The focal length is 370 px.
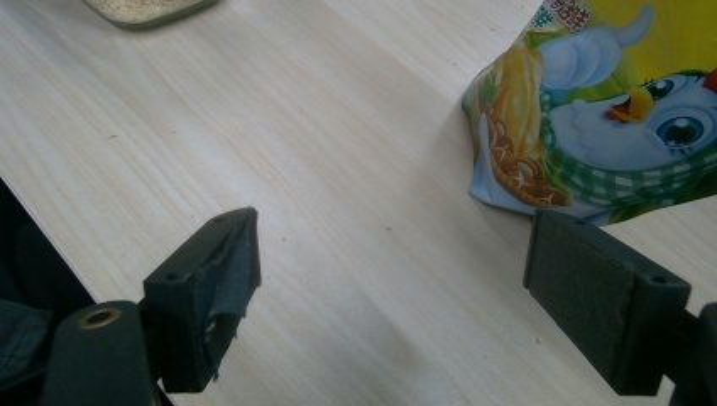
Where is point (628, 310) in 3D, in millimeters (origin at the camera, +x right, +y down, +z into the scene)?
(49, 20, 66)

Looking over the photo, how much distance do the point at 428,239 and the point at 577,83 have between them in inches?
3.27

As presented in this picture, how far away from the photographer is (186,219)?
5.72 inches

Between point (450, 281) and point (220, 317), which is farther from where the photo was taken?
point (450, 281)

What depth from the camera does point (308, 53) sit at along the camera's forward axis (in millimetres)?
208

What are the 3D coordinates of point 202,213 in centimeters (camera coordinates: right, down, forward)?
(-6.3, 0.5, 14.8)

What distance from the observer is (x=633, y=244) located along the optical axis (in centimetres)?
19.2

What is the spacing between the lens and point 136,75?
0.175m

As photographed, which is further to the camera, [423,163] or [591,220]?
[423,163]

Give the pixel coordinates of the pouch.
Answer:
(609,110)

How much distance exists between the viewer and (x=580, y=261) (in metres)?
0.078

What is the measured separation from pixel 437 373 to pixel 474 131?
4.73 inches

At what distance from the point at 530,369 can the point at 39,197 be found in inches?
7.91

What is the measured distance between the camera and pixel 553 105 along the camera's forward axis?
13.8 centimetres

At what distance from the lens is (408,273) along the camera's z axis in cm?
15.5

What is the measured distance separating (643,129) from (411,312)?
0.101m

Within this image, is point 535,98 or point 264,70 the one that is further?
point 264,70

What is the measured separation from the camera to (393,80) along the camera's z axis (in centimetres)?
21.3
